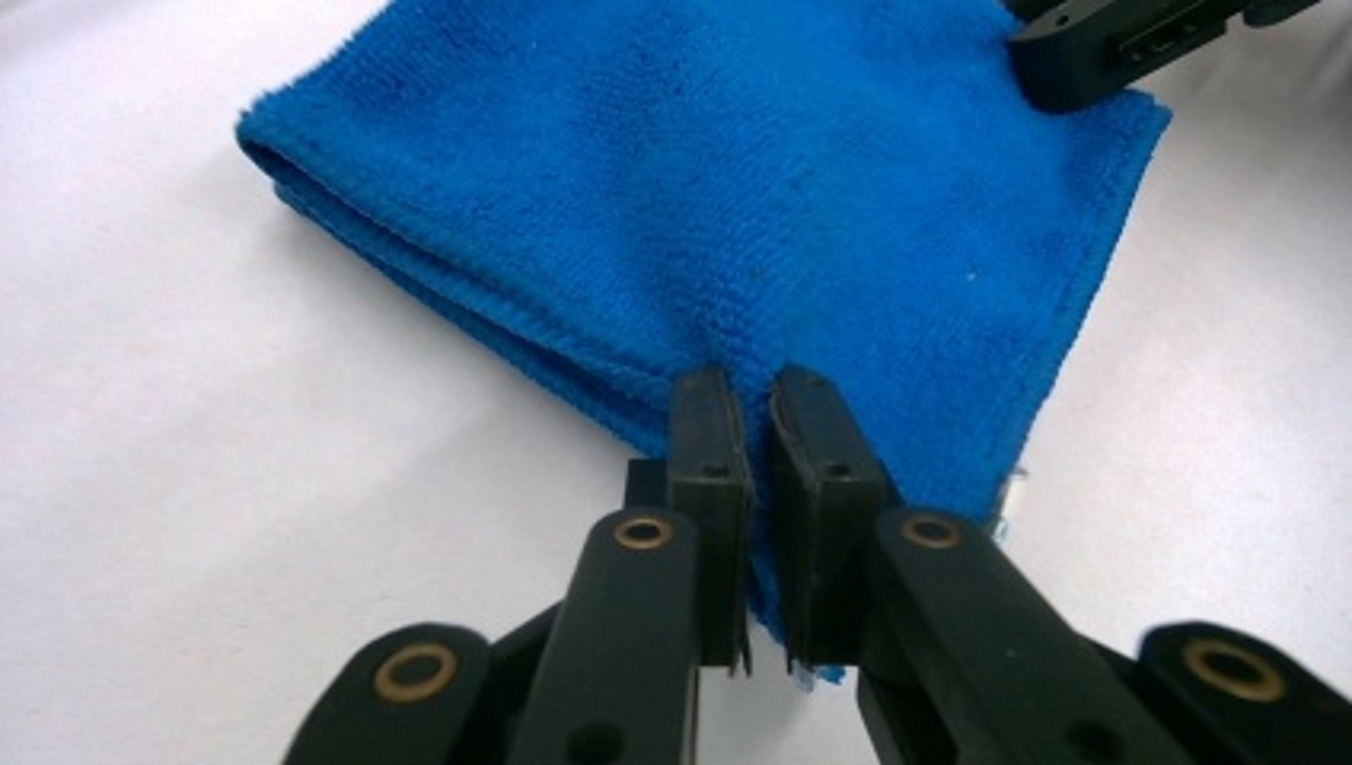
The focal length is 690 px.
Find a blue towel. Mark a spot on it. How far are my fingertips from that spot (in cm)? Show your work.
Where the fingertips would meet: at (735, 428), depth ≈ 11.4 cm
Blue towel: at (674, 186), depth ≈ 11.4 cm
Ahead = object depth − fingertip depth = 11.4 − 11.4 = 0.0 cm
Right of the fingertips ≈ -1.0 cm
Down from the fingertips ≈ -4.0 cm
Total distance = √(ahead² + right² + down²) = √(0.0² + (-1.0)² + (-4.0)²) = 4.1 cm
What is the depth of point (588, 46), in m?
0.133
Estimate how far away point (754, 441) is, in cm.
9.6
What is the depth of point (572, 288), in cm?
10.7
